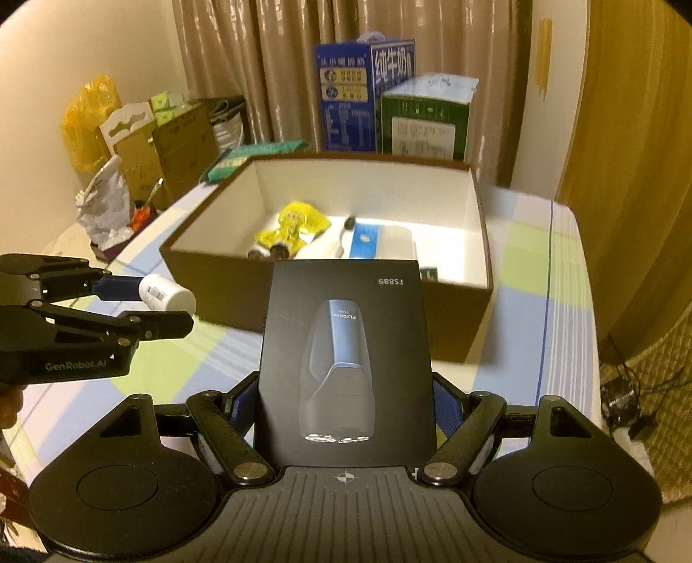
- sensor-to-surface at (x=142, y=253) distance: 51.5 centimetres
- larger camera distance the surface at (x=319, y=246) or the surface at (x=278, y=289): the surface at (x=319, y=246)
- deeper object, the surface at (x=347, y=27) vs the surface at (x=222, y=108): the surface at (x=222, y=108)
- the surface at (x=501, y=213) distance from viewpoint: 51.2 centimetres
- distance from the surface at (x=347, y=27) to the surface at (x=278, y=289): 146.8 centimetres
